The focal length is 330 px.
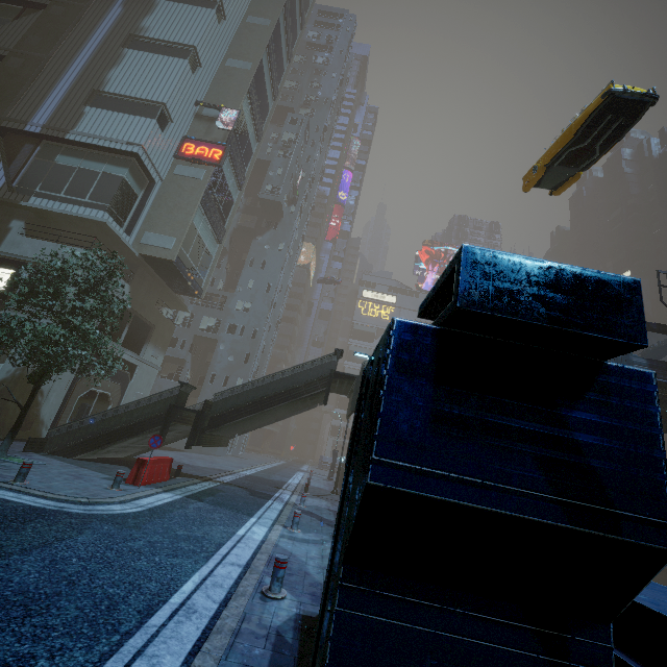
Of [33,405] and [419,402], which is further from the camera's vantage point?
[33,405]

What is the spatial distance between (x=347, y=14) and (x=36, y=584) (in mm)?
81142

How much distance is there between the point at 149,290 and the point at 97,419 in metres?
12.5

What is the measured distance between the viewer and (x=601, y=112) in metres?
10.5

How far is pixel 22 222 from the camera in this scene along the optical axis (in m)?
18.9

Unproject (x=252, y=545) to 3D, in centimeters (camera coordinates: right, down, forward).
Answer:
(-206, 542, 852)

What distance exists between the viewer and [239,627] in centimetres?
475

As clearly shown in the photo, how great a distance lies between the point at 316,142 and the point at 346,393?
42953 millimetres

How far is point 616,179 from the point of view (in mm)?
77875

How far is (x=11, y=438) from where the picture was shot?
471 inches

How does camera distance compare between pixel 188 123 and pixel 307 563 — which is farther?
pixel 188 123

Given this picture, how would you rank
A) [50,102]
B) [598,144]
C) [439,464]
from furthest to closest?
1. [50,102]
2. [598,144]
3. [439,464]

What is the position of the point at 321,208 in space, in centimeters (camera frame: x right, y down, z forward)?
(-281, -2917, 7812)

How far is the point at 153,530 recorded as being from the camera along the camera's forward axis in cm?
792

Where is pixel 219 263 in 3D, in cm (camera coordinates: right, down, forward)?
(-1480, -912, 4325)

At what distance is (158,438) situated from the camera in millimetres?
12117

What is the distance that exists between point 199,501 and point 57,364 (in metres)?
6.92

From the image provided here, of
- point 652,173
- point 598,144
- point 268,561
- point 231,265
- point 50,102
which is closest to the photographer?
point 268,561

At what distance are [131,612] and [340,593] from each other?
14.1ft

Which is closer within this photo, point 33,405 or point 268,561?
point 268,561

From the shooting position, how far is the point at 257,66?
28.5 meters

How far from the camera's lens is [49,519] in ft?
23.6

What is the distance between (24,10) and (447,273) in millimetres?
41561
